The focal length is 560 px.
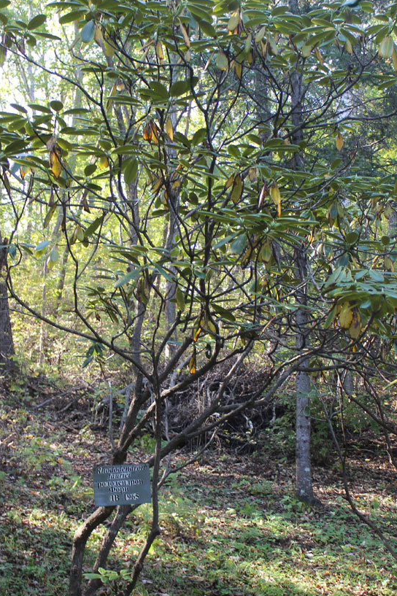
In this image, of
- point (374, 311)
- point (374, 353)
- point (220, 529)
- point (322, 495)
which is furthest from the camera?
point (322, 495)

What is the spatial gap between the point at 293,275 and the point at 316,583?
116 inches

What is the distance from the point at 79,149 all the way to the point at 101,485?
65.5 inches

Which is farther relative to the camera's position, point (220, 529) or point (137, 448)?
point (137, 448)

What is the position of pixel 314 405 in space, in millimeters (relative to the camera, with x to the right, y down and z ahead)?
(1865, 1740, 9135)

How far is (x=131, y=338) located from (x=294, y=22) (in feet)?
5.81

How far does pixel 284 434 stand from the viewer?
913cm

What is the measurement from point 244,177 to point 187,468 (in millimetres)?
6462

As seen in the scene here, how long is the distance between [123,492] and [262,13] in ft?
7.61

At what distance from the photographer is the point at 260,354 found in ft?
32.8

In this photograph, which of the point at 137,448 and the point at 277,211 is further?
the point at 137,448

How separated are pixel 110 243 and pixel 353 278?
3.46 ft

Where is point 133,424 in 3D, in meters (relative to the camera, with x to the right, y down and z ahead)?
(-0.36, 0.69, 3.06)

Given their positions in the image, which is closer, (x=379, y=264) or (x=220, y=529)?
(x=379, y=264)

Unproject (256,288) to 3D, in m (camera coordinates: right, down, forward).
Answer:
(0.28, -0.04, 2.76)

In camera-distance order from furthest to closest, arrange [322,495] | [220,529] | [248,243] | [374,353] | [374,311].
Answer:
[322,495], [220,529], [374,353], [248,243], [374,311]

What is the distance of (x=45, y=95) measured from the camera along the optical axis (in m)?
17.5

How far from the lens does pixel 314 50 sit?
2806 mm

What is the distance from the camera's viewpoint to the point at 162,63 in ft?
9.38

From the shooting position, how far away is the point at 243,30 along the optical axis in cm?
246

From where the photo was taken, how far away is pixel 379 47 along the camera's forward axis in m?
2.69

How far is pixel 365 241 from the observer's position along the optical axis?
297 centimetres

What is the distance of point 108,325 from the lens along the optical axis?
8.39m
